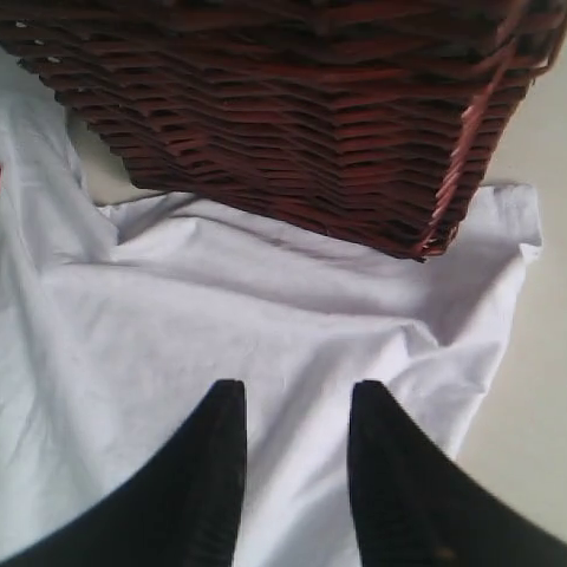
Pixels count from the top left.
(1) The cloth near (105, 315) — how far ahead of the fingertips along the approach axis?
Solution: 241 mm
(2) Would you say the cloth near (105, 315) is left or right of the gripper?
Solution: Left
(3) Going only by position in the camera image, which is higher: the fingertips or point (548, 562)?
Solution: The fingertips
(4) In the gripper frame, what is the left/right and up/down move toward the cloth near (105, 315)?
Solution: 122 mm to the left; 91 mm down
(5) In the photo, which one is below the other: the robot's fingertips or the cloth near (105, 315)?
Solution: The robot's fingertips
